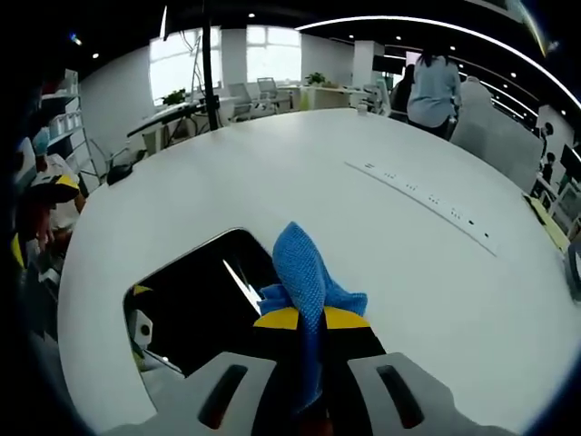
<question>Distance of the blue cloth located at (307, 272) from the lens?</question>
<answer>10.9 centimeters.</answer>
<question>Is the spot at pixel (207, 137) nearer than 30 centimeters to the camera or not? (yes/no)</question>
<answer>No.</answer>
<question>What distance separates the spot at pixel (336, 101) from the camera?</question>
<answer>337.8 centimeters.</answer>
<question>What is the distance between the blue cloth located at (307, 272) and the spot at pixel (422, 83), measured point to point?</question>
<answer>183.8 centimeters.</answer>
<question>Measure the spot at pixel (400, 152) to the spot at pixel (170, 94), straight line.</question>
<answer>286.7 centimeters.</answer>
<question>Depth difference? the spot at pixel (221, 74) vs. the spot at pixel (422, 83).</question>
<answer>200.2 centimeters.</answer>
